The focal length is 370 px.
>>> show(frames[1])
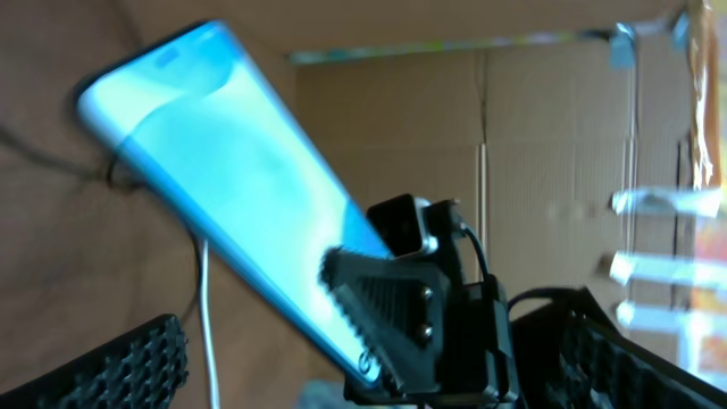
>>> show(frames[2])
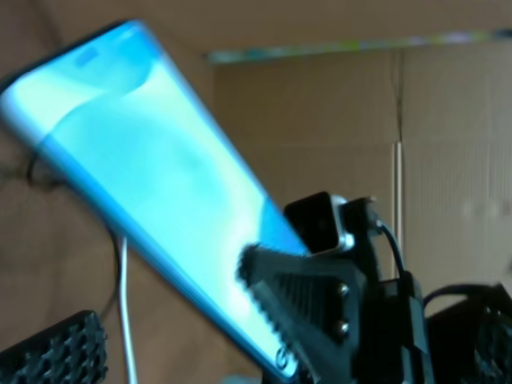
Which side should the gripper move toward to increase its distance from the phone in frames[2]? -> right
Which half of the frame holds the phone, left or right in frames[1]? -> left
